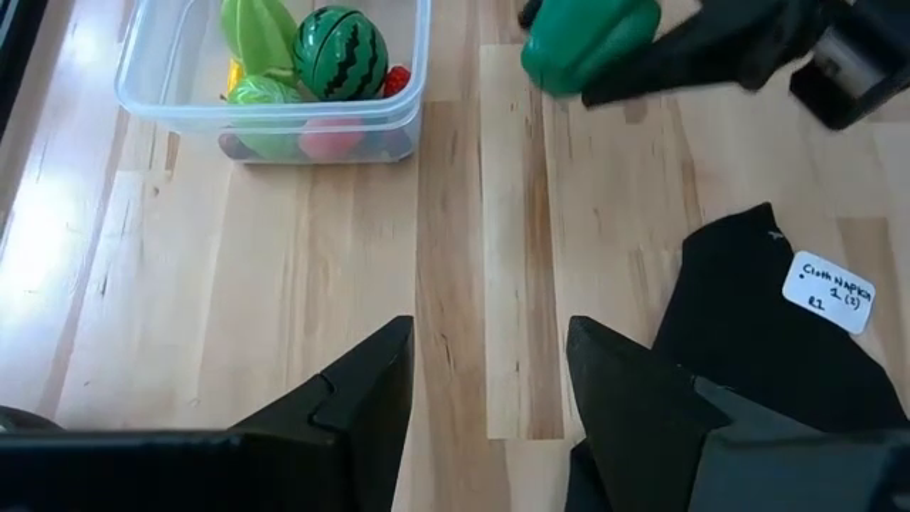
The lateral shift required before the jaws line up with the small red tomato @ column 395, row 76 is 54 mm to the left.
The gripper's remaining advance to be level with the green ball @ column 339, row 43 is 214 mm.
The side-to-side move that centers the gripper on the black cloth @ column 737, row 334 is 152 mm to the right.
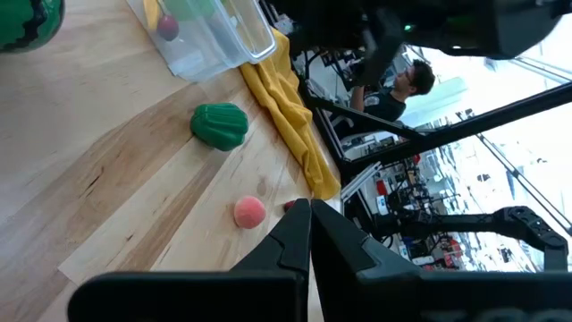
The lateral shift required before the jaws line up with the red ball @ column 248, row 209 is 52 mm to the left.
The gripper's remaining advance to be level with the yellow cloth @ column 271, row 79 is 427 mm.
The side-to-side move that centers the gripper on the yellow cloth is 41 mm to the left.
